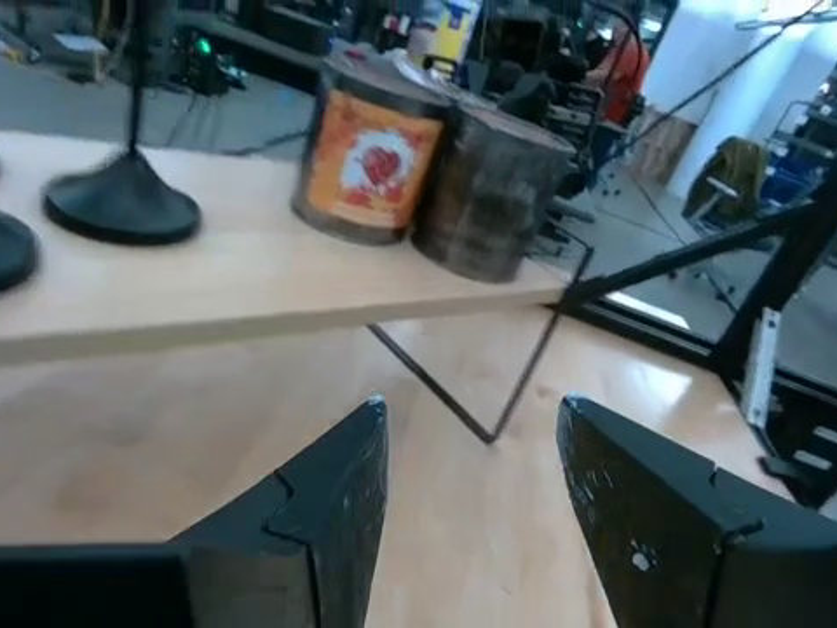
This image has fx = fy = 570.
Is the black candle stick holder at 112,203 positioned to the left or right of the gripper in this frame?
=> Left
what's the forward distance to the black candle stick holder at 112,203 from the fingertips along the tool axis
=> 15.1 cm
